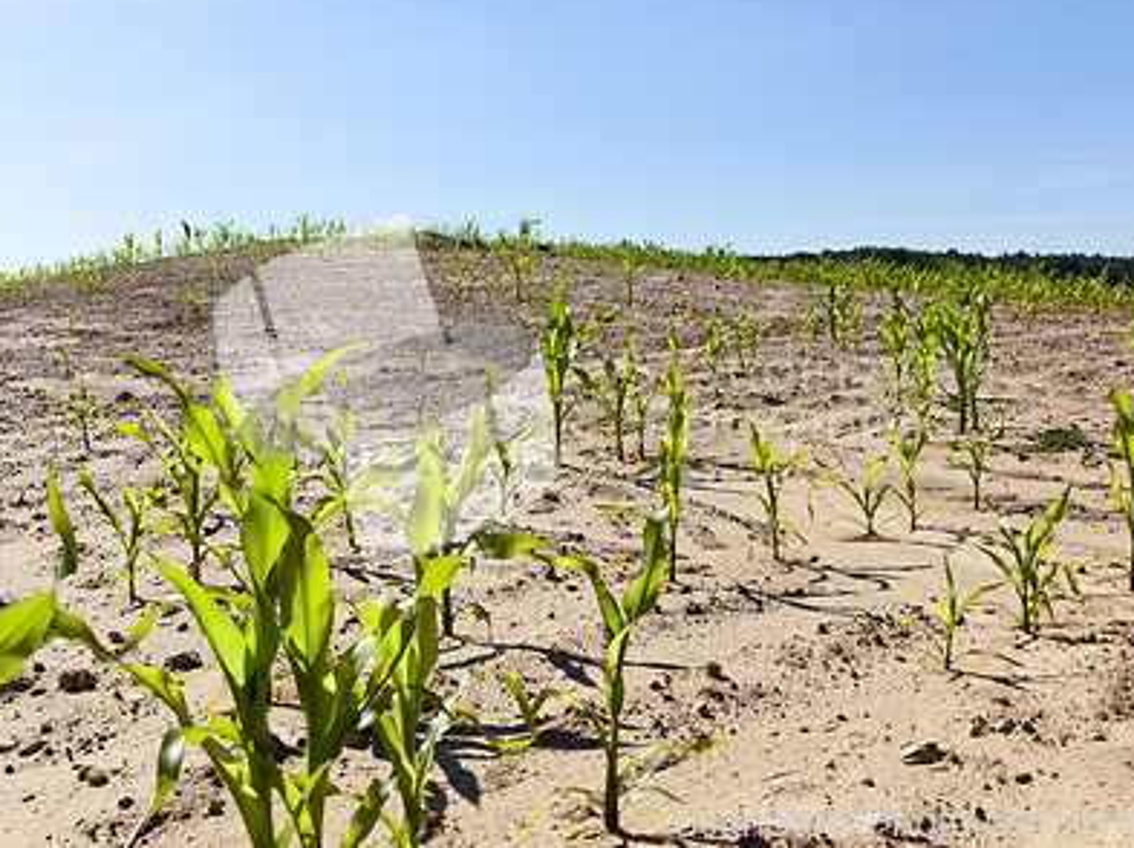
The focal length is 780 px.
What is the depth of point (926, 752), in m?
1.458
